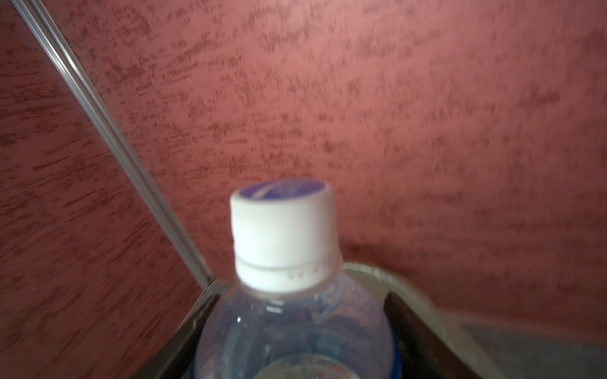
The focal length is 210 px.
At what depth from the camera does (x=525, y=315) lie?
46.0 cm

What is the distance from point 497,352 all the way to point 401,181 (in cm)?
39.1

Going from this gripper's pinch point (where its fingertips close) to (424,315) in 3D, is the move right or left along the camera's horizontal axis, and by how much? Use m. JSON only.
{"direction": "right", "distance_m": 0.159}

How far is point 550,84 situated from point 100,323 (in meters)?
0.955

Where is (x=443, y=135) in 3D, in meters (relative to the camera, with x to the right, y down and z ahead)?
(0.221, -0.071, 0.328)

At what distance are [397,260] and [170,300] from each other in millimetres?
704

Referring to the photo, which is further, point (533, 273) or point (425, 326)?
point (533, 273)

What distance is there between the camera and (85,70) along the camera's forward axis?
0.495m

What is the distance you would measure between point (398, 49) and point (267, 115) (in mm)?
230

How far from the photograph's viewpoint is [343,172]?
0.414 metres

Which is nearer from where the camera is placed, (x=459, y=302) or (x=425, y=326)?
(x=425, y=326)

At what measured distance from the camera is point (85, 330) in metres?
0.502

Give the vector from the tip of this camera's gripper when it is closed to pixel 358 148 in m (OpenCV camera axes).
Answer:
(0.105, -0.110, 0.285)

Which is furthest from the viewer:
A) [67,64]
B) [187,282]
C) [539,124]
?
[187,282]

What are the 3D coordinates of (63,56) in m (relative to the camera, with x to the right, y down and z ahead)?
(-0.524, -0.265, 0.471)

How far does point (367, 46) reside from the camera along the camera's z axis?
0.299 m

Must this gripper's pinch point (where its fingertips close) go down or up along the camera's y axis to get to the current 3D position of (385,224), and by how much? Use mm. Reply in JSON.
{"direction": "down", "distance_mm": 29}

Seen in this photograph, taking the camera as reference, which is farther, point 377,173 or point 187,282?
point 187,282

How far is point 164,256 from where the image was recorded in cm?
68.3

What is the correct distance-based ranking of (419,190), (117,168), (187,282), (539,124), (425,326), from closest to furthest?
(425,326)
(539,124)
(419,190)
(117,168)
(187,282)

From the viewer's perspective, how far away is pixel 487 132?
0.309 meters

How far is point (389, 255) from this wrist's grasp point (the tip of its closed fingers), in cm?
45.5

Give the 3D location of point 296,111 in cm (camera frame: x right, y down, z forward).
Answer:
(-0.7, -12.2, 37.9)

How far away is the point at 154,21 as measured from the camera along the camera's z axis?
37.7 cm

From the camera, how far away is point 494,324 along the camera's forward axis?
470 mm

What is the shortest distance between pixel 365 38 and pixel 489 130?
218 mm
